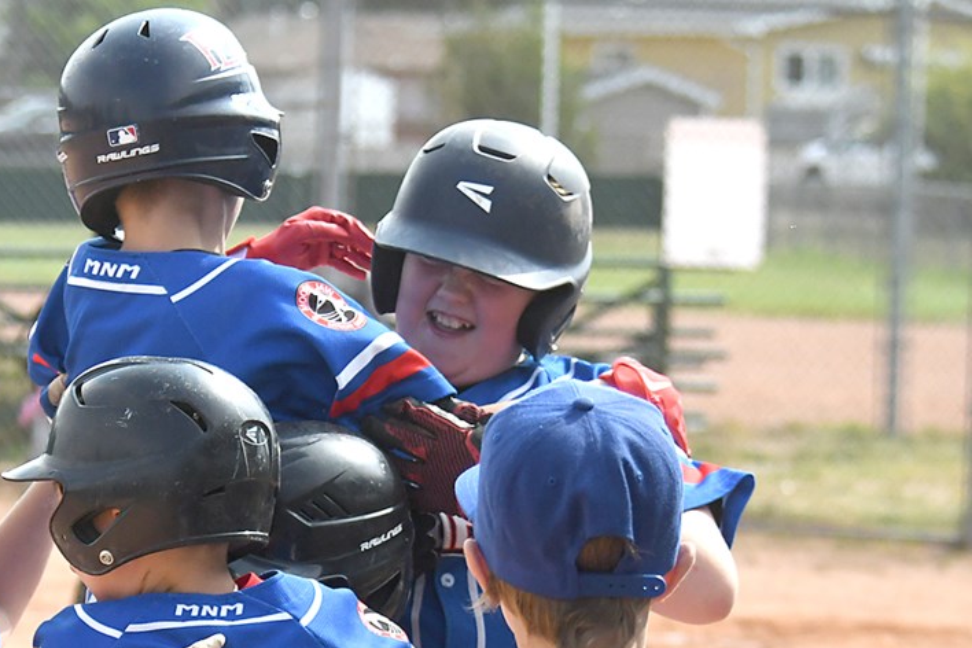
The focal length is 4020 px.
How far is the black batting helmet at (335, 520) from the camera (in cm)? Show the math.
Edges: (233, 564), (403, 614)
Physical span ≈ 26.4 cm
Span in pixels = sqrt((403 - 233)^2 + (614 - 564)^2) = 177 px
Depth = focal length * physical span / span in pixels = 4020 * 26.4 / 177 = 599.6 cm
